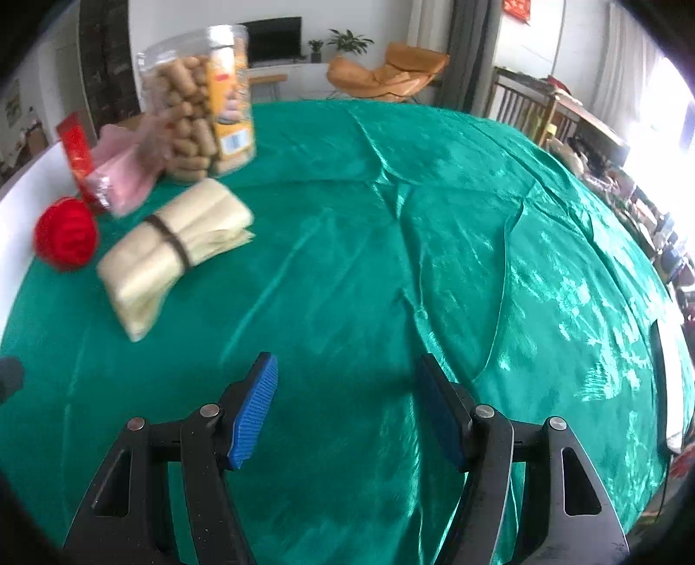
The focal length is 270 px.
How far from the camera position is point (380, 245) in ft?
0.584

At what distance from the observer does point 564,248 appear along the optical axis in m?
0.198

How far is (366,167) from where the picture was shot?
245mm

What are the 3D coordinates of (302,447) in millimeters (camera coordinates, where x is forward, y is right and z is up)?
(101, -18, -68)

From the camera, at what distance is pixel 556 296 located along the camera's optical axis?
161 mm

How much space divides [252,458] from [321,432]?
3.4cm

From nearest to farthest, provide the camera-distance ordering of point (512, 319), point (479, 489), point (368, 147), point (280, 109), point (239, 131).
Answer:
point (479, 489)
point (512, 319)
point (239, 131)
point (368, 147)
point (280, 109)

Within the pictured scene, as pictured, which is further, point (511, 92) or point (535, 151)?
point (511, 92)

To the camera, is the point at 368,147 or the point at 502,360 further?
the point at 368,147

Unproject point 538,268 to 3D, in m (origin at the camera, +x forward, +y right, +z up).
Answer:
(0.177, 0.159, 0.016)

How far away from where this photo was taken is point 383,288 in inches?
6.12

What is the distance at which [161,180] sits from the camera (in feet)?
0.756

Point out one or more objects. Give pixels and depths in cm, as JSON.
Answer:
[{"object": "orange lounge chair", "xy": [386, 72], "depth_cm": 149.1}]

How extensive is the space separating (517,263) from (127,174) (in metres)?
0.360

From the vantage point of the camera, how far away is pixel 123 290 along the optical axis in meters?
0.112

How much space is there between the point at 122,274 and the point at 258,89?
8.935 feet

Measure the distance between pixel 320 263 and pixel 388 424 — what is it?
10.1cm

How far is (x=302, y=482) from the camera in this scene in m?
0.091
